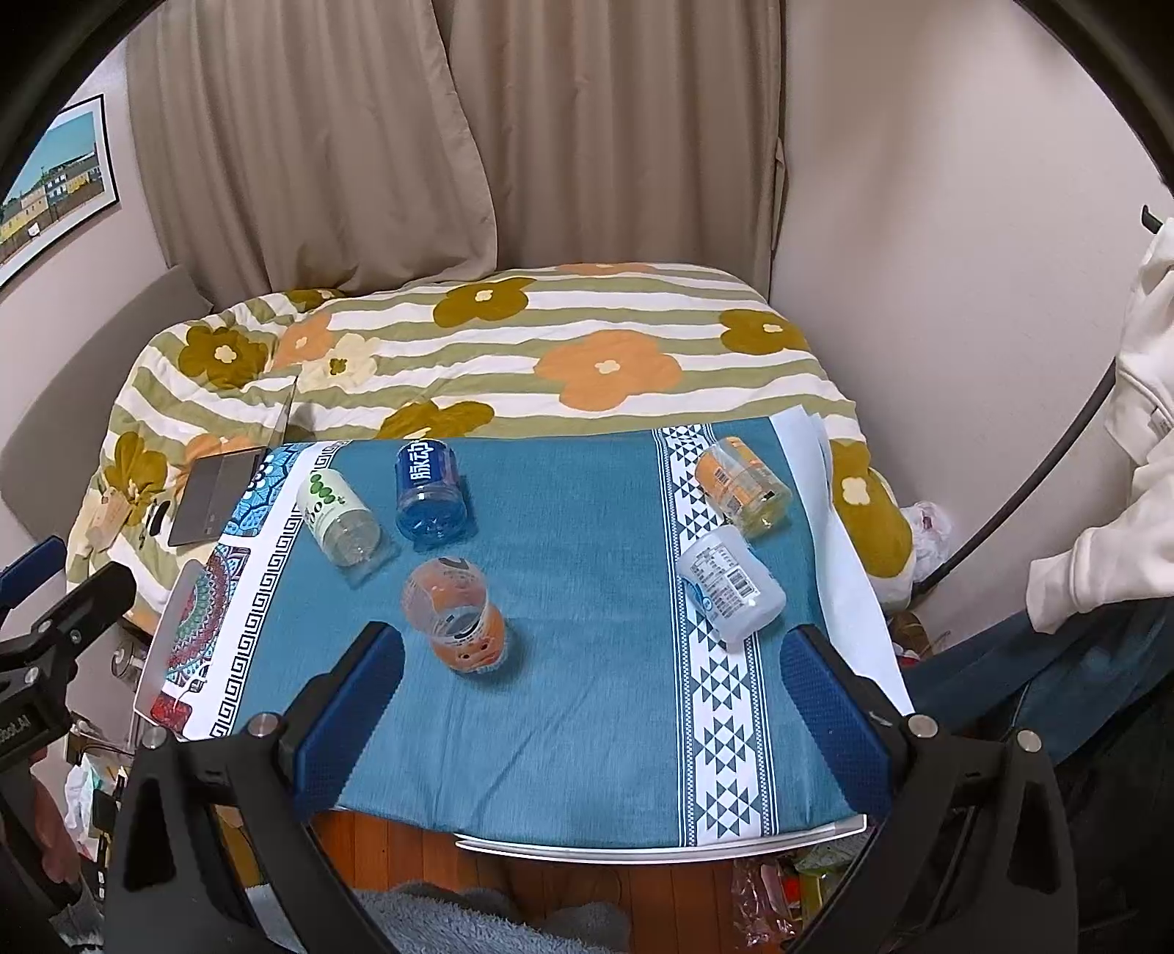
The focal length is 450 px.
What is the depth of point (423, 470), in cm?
38.2
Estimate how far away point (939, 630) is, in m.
0.658
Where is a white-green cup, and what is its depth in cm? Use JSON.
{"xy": [334, 510], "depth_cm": 35.5}
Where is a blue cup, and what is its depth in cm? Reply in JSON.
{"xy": [431, 495], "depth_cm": 36.4}
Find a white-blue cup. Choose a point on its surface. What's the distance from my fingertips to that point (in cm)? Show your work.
Where the fingertips would meet: at (591, 623), depth: about 12.9 cm
White-blue cup: at (729, 588), depth: about 30.0 cm
Ahead = object depth - fingertip depth = 30.0 - 12.9 = 17.1 cm
Right of the fingertips: about 9.8 cm
Down from the fingertips: about 2.6 cm
Distance = sqrt(ahead^2 + right^2 + down^2) = sqrt(17.1^2 + 9.8^2 + 2.6^2) = 19.9 cm
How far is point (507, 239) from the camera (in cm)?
128.1
